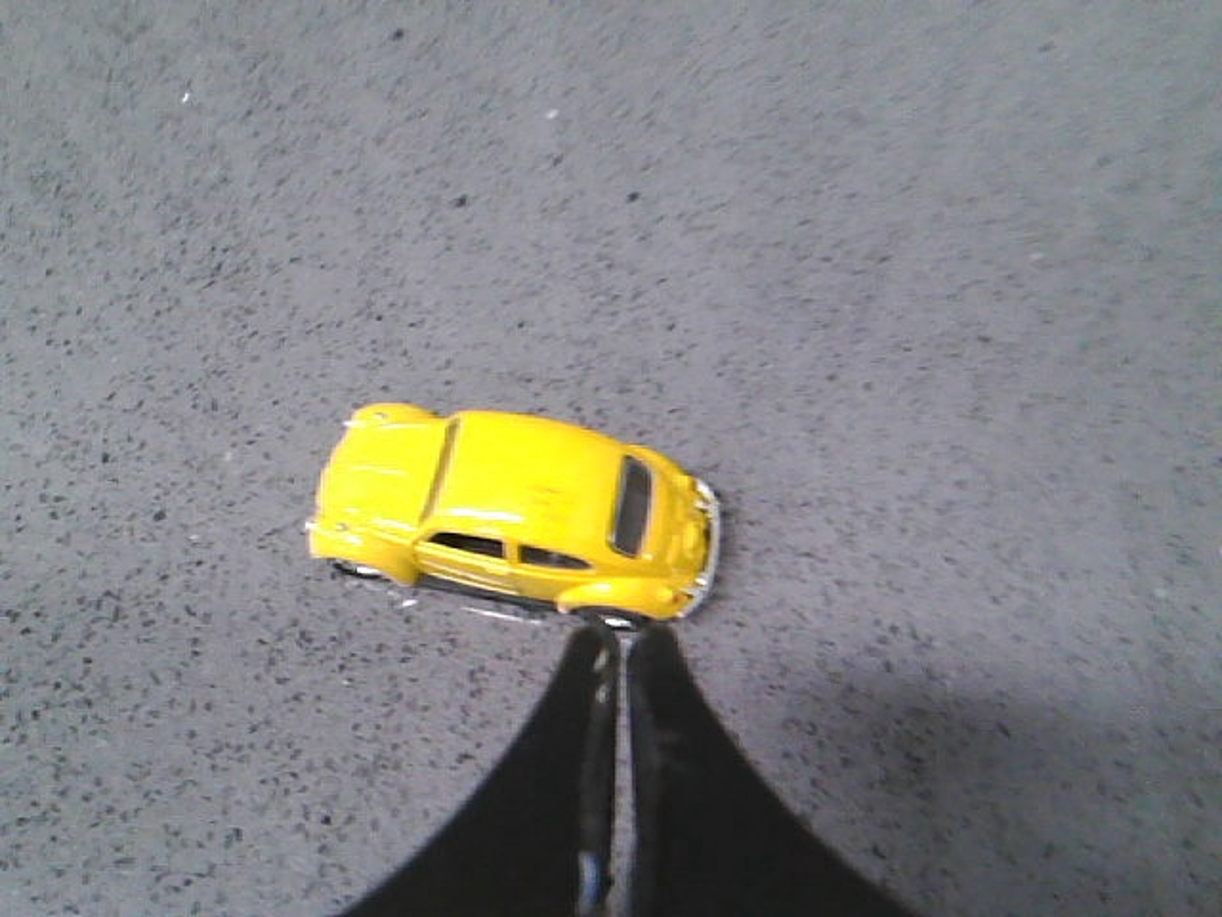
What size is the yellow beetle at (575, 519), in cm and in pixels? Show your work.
True size ~ 10.9 cm
Edge pixels: (323, 471), (717, 547)
Size in the image = sqrt((717 - 323)**2 + (547 - 471)**2) = 401 px
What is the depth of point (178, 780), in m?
0.236
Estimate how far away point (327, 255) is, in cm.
31.6
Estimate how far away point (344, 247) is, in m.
0.318
